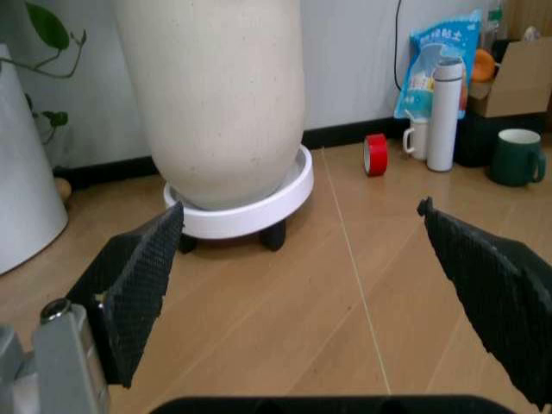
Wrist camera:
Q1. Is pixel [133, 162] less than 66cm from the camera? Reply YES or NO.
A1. NO

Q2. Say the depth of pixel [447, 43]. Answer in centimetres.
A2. 85.9cm

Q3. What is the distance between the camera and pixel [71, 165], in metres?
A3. 1.164m

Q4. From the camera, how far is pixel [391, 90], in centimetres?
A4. 102.4cm

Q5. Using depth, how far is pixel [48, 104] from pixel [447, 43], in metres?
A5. 1.446m

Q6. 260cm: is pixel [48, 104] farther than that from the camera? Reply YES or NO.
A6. NO

